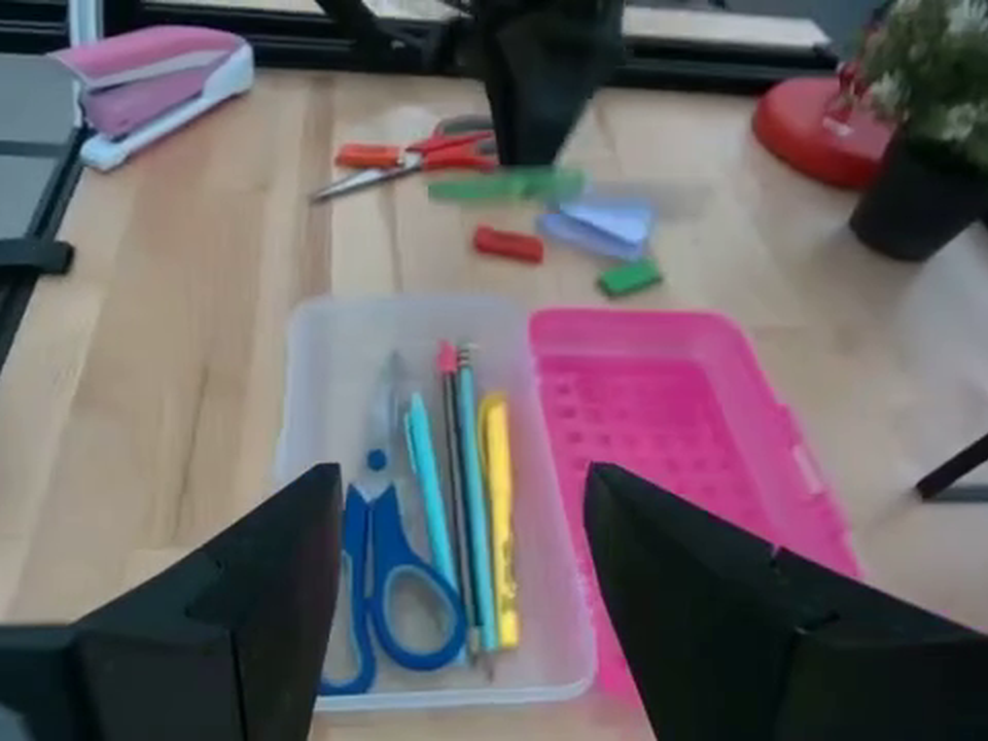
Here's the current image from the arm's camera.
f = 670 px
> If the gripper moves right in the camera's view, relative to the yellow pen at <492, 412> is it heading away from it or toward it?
toward it
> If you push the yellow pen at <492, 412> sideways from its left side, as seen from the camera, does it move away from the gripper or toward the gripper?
away from the gripper
